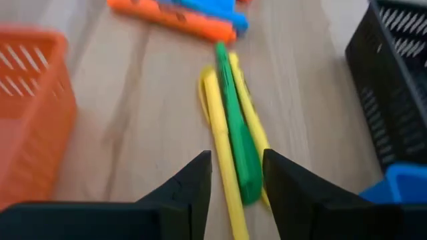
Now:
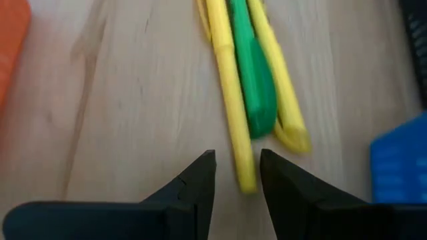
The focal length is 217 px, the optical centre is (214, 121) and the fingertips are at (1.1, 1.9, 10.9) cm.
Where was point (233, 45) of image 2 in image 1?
[227, 129]
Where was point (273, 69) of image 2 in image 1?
[259, 150]
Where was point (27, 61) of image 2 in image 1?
[71, 147]
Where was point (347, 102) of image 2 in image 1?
[320, 171]
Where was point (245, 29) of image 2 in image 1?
[237, 115]
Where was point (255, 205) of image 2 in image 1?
out of view
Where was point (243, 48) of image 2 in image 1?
[235, 131]
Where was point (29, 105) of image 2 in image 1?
[71, 183]
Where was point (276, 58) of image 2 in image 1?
[261, 140]
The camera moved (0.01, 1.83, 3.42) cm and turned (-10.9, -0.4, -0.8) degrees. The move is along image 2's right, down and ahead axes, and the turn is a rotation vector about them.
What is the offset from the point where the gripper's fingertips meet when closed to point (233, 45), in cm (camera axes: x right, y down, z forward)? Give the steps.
Match in image 1: (227, 129)
Lens distortion: small
Without the rotation = (227, 129) rotated by (10.9, 0.4, 0.8) degrees = (229, 88)
Parallax in y = 88 - 45 = 43 px
Pixels from centre = 88 - 121 = -33 px
Depth = (focal length × move down - pixels from centre × move ahead) / parallax = (217 × 1.83 - (-33) × 3.42) / 43 = (397.11 - (-112.86)) / 43 = 509.97 / 43 = 11.9 cm
Right of the camera = (x - centre x) × depth / focal length = (233 - 214) × 11.9 / 217 = 1.0 cm
Down from the camera = (y - centre y) × depth / focal length = (45 - 121) × 11.9 / 217 = -4.2 cm
Offset = (right, down, depth) - fingertips = (1.0, -4.2, 11.9) - (1.1, 1.9, 10.9) = (-0.1, -6.1, 1.0) cm
Would closing now pinch that exact spot? no
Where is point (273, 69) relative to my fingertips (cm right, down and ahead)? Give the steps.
Match in image 1: (259, 150)
Lens distortion: small
Without the rotation = (259, 150) rotated by (10.9, 0.4, 0.8) degrees = (260, 109)
Parallax in y = 109 - 69 = 40 px
Pixels from centre = 109 - 121 = -12 px
Depth = (focal length × move down - pixels from centre × move ahead) / parallax = (217 × 1.83 - (-12) × 3.42) / 40 = (397.11 - (-41.04)) / 40 = 438.15 / 40 = 11.0 cm
Right of the camera = (x - centre x) × depth / focal length = (273 - 214) × 11.0 / 217 = 3.0 cm
Down from the camera = (y - centre y) × depth / focal length = (69 - 121) × 11.0 / 217 = -2.6 cm
Offset = (right, down, depth) - fingertips = (3.0, -2.6, 11.0) - (1.1, 1.9, 10.9) = (1.9, -4.5, 0.1) cm
Would closing now pinch that exact spot? no
